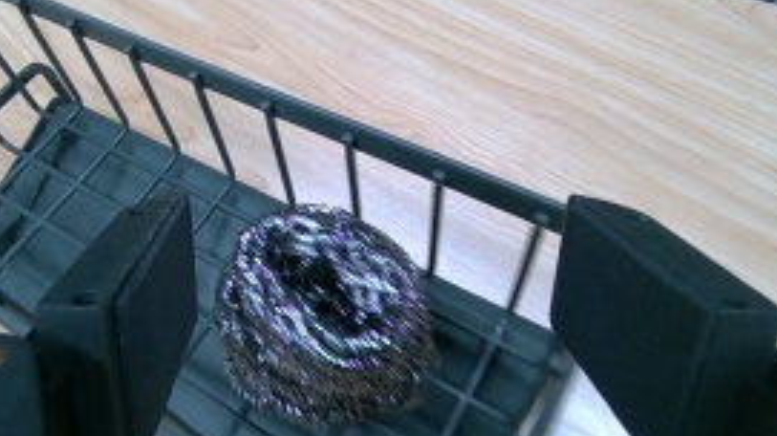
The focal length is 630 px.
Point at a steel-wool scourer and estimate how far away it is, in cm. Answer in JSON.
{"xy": [328, 305], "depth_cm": 14.2}
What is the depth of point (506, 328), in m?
0.20
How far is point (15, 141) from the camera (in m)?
0.32
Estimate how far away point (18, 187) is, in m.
0.26
